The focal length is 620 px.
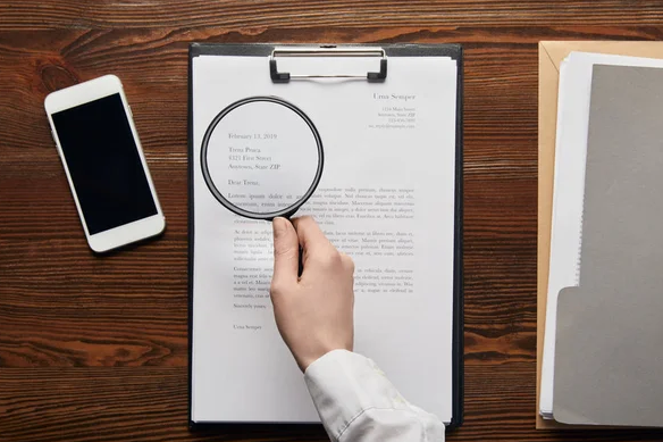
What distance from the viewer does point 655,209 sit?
0.74 m

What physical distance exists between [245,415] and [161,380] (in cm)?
11

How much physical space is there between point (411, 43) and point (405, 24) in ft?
0.09

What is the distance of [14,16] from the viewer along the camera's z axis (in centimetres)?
77

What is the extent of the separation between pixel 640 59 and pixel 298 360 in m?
0.54

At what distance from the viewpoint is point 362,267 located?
74 centimetres

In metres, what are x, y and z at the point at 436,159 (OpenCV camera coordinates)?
(0.13, -0.07, 0.75)

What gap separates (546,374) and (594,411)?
7 centimetres

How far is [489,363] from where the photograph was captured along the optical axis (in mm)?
758

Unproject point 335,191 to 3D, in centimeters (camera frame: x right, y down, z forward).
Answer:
(0, -4, 74)

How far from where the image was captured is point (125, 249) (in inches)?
29.9

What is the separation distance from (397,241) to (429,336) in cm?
12

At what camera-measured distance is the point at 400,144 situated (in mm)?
746

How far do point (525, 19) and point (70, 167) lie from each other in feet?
1.92

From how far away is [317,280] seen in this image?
2.04 feet

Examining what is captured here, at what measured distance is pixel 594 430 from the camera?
76 centimetres

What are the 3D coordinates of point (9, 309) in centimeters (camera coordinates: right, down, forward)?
(-40, 11, 77)

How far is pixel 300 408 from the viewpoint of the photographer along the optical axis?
75 centimetres
